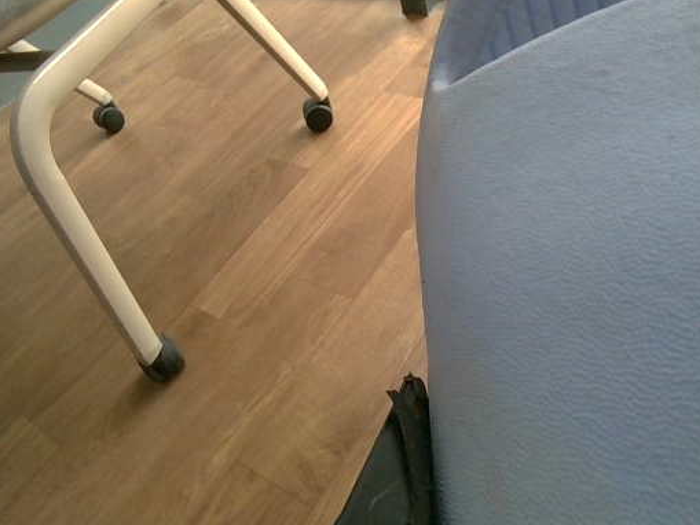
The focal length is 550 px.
Need the closer of the spot at (270, 289) and the spot at (310, 495) to the camera. -> The spot at (310, 495).
Need the closer of the spot at (156, 252) and the spot at (563, 293) to the camera. -> The spot at (563, 293).
Need the closer of the spot at (33, 380) and the spot at (219, 88) to the camera. -> The spot at (33, 380).
